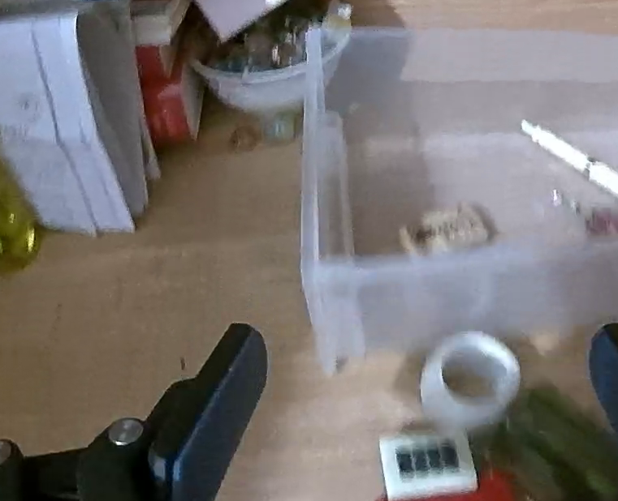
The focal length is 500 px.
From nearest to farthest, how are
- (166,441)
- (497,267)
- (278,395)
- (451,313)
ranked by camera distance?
(166,441)
(497,267)
(451,313)
(278,395)

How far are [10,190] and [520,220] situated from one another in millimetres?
298

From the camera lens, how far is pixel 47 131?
22.4 cm

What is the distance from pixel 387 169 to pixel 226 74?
0.366 feet

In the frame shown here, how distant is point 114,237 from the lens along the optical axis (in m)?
0.28

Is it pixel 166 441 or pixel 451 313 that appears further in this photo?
pixel 451 313

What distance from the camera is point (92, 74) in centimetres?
21.0

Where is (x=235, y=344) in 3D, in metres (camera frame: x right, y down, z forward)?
(-0.016, 0.020, 0.106)

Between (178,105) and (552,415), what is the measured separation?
0.833ft

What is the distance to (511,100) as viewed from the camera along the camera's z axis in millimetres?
284

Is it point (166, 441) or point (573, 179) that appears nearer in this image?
point (166, 441)

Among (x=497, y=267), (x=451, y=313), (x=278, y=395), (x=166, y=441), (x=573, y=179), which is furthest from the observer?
(x=573, y=179)

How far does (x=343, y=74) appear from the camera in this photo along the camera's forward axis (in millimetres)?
273

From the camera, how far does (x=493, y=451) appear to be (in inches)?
6.31

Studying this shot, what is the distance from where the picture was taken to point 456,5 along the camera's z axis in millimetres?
347

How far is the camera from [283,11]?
29.3cm

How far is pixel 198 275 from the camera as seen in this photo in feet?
0.85

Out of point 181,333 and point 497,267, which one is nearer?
point 497,267

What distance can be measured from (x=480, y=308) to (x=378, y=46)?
157 millimetres

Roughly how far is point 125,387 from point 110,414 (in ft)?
0.05

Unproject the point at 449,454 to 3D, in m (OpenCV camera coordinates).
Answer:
(0.049, 0.078, 0.173)

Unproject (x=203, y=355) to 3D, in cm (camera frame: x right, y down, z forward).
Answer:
(-5.1, 4.9, 23.0)

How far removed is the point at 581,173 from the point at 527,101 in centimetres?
5.8
